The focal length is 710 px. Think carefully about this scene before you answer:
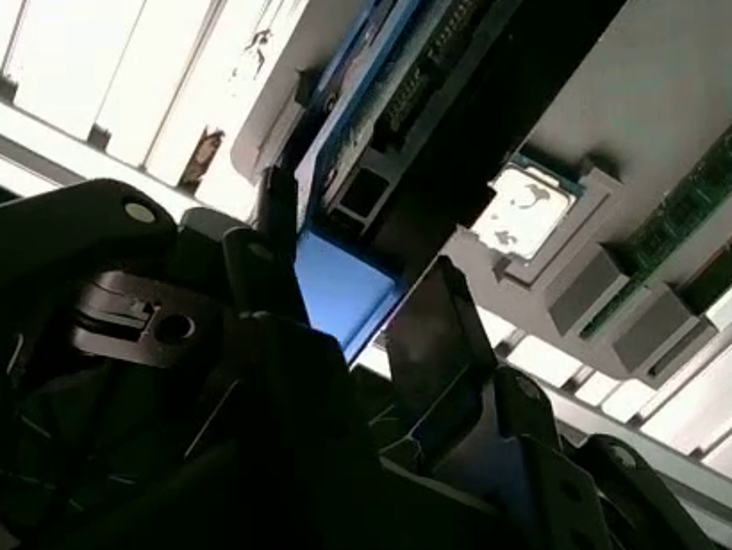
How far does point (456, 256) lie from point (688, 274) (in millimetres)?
97

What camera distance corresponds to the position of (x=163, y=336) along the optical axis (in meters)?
0.104

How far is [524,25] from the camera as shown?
4.42 inches

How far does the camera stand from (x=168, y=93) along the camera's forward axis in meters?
0.270

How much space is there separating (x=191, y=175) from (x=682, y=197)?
0.191 m

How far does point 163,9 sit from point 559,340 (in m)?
0.211

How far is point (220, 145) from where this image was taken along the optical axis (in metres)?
0.282

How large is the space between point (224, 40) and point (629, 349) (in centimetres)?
20.7

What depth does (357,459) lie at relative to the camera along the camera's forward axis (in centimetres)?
7.9

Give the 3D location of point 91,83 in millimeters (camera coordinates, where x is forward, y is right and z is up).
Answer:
(267, -106, 75)

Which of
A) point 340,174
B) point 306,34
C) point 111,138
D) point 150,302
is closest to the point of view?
point 150,302

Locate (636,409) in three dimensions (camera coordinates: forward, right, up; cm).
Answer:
(34.9, 12.8, -6.5)

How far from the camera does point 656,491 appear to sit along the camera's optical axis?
119mm

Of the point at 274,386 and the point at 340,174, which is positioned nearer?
the point at 274,386

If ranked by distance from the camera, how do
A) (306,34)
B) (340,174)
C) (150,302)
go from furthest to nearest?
(306,34)
(340,174)
(150,302)

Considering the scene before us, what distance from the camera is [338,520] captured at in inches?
2.73

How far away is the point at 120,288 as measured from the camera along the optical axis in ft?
0.326

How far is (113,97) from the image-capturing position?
0.885 feet

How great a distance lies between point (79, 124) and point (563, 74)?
0.217 metres

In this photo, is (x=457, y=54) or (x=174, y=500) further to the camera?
(x=457, y=54)

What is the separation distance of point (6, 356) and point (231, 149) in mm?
211

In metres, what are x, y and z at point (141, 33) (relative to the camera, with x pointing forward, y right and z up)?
(0.259, -0.084, 0.090)

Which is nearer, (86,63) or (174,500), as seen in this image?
(174,500)
